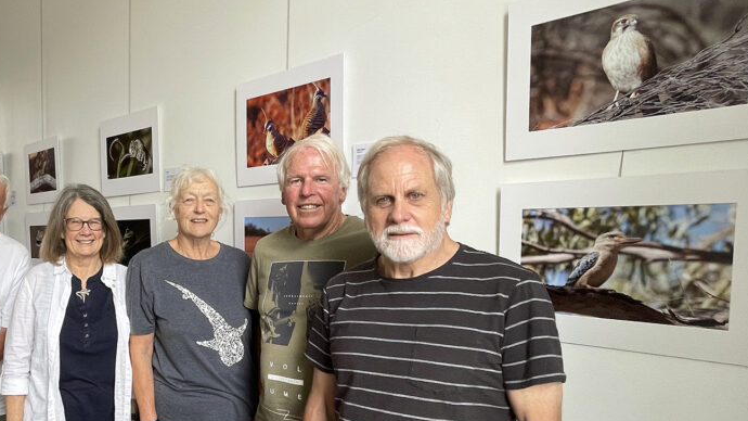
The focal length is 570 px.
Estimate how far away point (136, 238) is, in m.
3.277
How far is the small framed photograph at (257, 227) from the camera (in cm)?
251.4
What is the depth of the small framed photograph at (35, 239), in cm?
431.2
